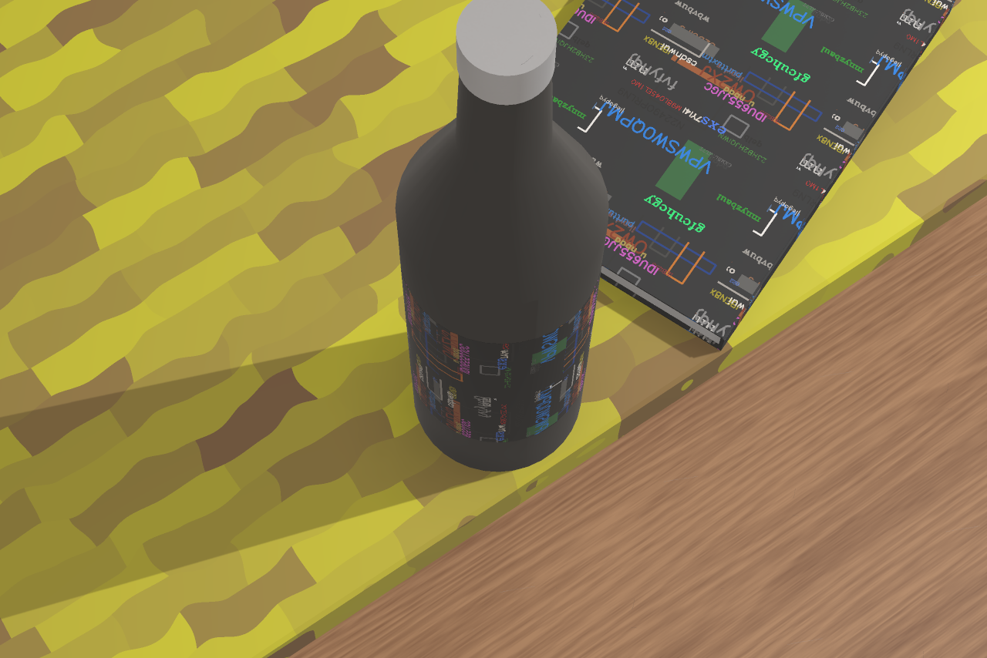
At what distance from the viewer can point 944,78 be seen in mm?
870

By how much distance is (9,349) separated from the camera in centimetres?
81.1

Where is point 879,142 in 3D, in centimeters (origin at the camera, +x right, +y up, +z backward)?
(18.5, 8.9, -85.6)

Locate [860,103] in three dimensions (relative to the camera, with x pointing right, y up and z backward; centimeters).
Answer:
(17.5, 10.7, -84.8)

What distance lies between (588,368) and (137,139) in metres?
0.244

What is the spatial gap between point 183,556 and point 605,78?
299 millimetres

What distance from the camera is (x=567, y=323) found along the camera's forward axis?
65.7cm

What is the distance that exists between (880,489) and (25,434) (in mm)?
1090

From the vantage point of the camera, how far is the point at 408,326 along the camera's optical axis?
0.705 m

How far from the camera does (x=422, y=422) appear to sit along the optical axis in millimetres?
791

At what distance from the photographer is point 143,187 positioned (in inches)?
33.21

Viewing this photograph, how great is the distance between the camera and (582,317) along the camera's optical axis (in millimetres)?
669

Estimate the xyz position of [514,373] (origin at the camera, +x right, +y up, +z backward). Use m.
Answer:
(0.008, -0.017, -0.680)

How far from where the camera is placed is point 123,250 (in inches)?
32.71

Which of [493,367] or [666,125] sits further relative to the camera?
[666,125]

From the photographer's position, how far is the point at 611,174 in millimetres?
832

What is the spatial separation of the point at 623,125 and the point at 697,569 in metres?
0.908

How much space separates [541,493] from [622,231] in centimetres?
91.1

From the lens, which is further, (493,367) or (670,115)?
(670,115)

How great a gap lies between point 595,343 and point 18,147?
0.292m
